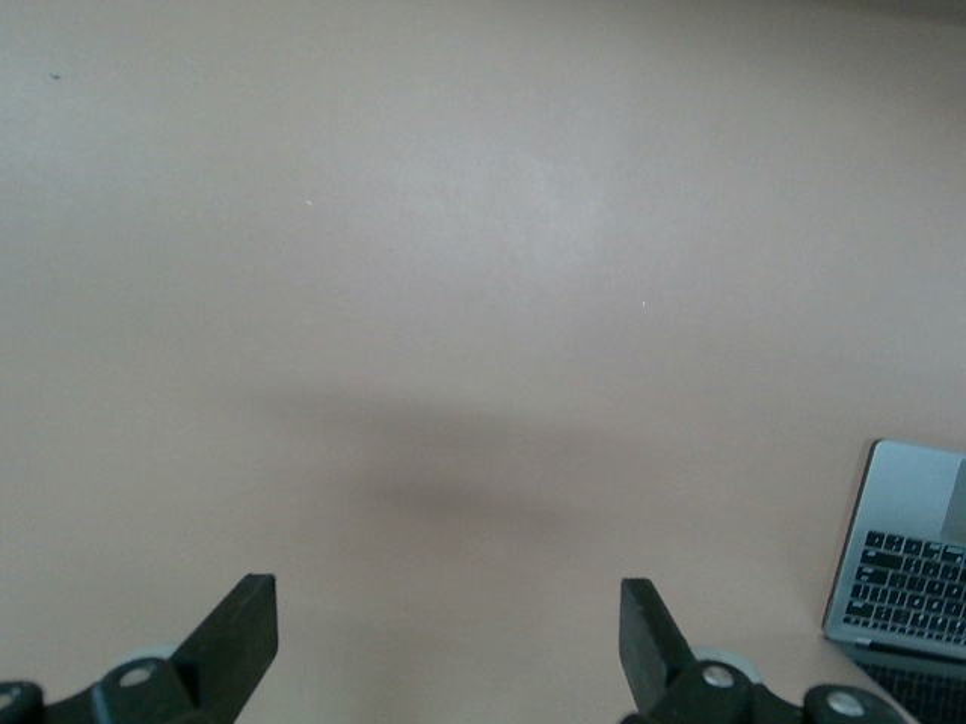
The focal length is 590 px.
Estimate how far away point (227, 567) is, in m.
0.592
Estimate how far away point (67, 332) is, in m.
0.565
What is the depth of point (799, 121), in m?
0.529
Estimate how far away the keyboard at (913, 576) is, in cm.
60.9
